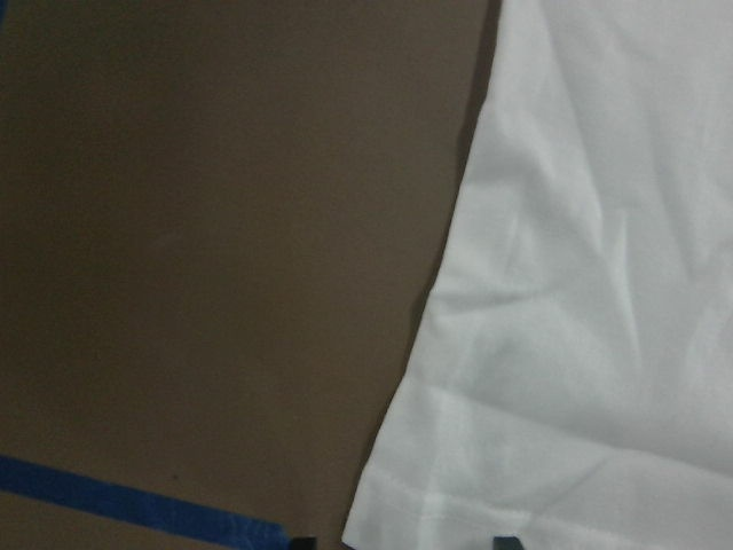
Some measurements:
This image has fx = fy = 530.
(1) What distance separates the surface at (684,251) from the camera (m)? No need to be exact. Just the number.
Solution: 0.16
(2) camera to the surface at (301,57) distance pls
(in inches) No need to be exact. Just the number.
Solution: 6
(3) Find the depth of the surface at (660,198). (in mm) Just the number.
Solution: 160
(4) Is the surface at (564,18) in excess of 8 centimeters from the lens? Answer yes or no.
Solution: Yes
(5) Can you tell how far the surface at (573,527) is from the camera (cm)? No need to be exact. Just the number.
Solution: 16
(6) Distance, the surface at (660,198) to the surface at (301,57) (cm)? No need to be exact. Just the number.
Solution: 11
